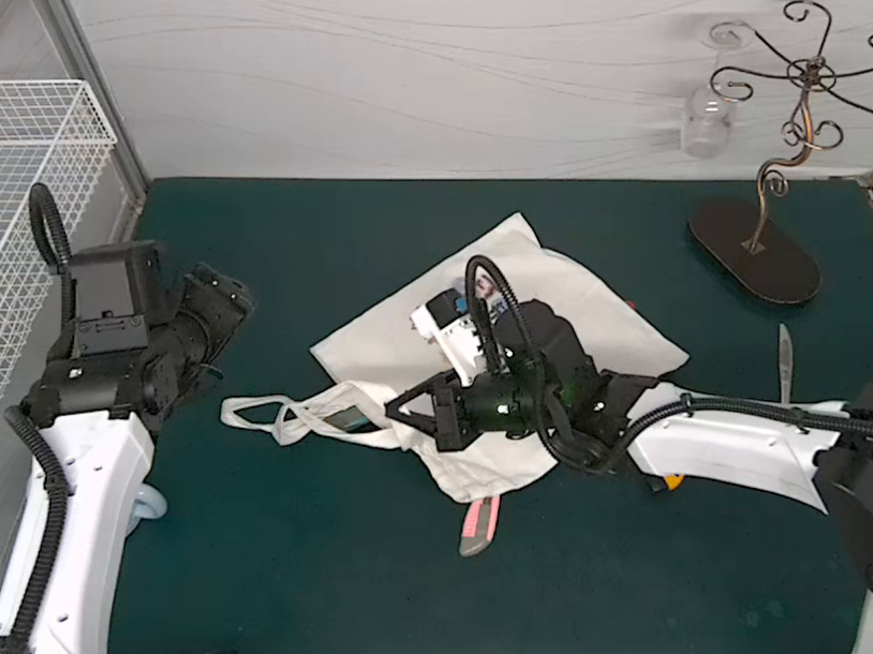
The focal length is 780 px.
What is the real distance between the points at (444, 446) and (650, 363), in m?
0.362
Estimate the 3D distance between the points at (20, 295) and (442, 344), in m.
0.365
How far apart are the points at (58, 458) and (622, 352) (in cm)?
68.0
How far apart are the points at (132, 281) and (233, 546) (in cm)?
41.5
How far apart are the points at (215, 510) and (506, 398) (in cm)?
39.1
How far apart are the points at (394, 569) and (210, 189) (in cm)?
67.7
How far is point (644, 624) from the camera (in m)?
0.829
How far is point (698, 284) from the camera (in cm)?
115.1
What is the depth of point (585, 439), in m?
0.668
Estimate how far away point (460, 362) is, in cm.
75.5
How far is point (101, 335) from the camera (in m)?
0.588
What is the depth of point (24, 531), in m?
0.463
